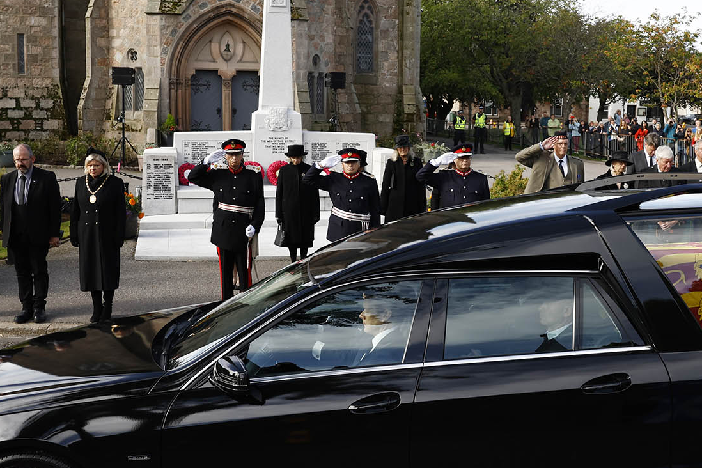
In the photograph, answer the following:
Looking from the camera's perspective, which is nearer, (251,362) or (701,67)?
(251,362)

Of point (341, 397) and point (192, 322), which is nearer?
point (341, 397)

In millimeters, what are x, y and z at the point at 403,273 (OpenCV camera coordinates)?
(251, 187, 4348)

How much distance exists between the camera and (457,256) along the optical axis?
171 inches

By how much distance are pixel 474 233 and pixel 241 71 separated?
26329 mm

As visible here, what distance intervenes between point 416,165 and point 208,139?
7.67 m

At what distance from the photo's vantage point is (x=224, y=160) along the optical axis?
983 centimetres

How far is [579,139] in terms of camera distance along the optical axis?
38.5 m

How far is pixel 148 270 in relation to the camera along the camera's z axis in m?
12.7

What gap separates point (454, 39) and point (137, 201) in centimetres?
3351

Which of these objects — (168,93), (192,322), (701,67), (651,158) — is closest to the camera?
(192,322)

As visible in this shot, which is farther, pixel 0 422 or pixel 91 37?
pixel 91 37

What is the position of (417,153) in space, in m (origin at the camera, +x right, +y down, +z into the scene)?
(1.74, -2.10, 23.68)

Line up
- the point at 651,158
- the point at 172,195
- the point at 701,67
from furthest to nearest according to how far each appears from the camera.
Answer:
the point at 701,67, the point at 172,195, the point at 651,158

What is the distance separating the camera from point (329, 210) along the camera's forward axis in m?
18.2

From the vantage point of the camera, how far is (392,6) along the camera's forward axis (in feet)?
111

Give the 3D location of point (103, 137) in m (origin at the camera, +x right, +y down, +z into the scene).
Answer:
(-7.82, -3.10, 29.89)

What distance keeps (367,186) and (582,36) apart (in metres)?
42.0

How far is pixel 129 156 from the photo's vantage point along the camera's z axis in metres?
28.7

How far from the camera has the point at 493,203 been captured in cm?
535

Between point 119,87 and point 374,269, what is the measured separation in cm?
2696

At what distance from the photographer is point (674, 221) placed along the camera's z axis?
177 inches

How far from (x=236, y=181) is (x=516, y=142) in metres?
38.1
